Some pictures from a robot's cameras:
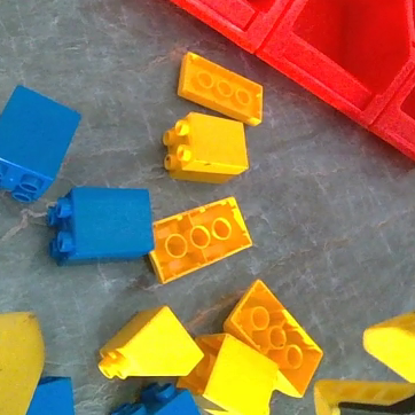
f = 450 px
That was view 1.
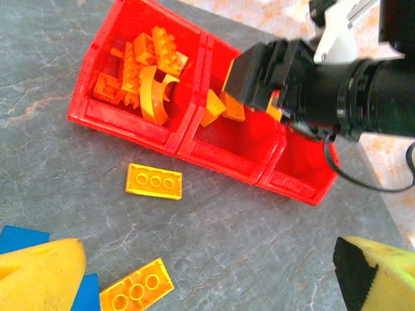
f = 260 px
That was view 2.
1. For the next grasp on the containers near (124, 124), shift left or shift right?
left
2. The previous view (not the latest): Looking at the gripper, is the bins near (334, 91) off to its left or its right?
right
